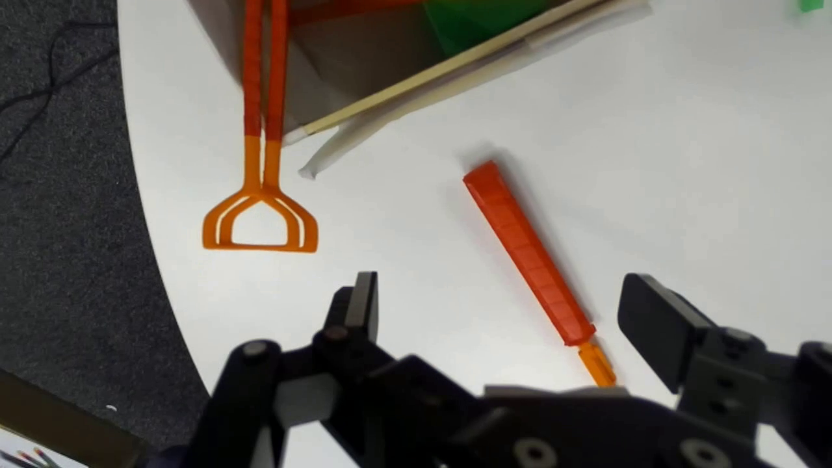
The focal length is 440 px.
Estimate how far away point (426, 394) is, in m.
0.087
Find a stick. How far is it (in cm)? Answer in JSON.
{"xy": [533, 259], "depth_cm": 27.1}
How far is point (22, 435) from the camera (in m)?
1.306
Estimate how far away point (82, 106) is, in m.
1.070
